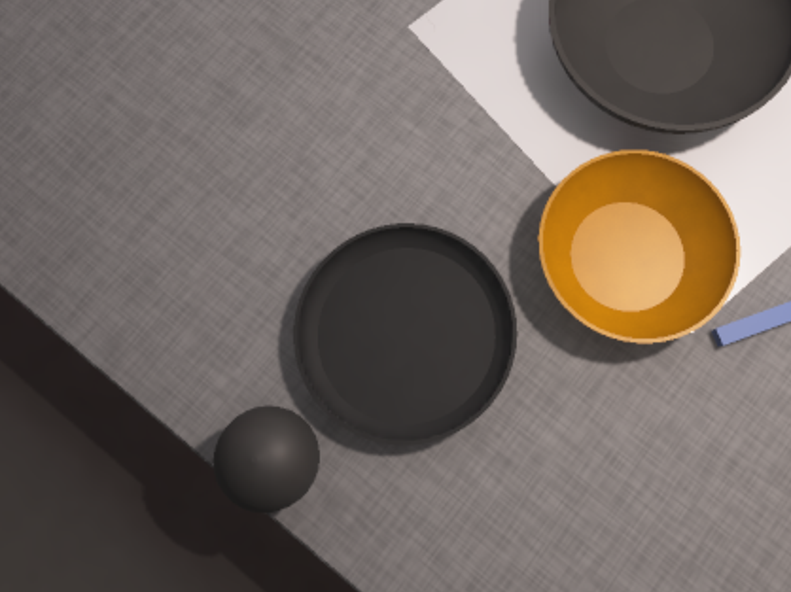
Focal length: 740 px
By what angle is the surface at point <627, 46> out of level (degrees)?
0 degrees.
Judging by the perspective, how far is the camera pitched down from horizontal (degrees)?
78 degrees.
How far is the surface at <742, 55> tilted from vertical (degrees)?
59 degrees.
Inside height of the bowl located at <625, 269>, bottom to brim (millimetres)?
33 millimetres.
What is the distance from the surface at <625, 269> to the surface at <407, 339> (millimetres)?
162 millimetres.
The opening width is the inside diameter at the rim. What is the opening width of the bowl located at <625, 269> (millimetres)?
129 millimetres.
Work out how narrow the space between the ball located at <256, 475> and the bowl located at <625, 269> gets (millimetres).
182 millimetres.
